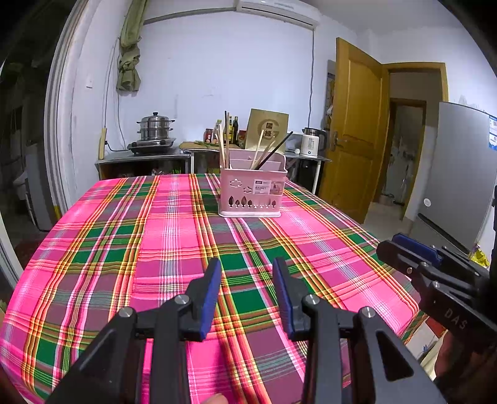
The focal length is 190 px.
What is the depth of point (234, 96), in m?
1.491
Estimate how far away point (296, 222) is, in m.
0.425
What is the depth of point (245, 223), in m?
0.401
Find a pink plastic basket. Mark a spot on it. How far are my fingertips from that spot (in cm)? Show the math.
Where the fingertips would meet: pixel (245, 263), depth ≈ 13.1 cm
Pink plastic basket: pixel (249, 192), depth ≈ 41.1 cm
Ahead = object depth - fingertip depth = 41.1 - 13.1 = 28.0 cm
Right of the fingertips ≈ 0.7 cm
Down from the fingertips ≈ -7.9 cm
Straight-line distance = sqrt(ahead^2 + right^2 + down^2) = sqrt(28.0^2 + 0.7^2 + (-7.9)^2) = 29.1 cm
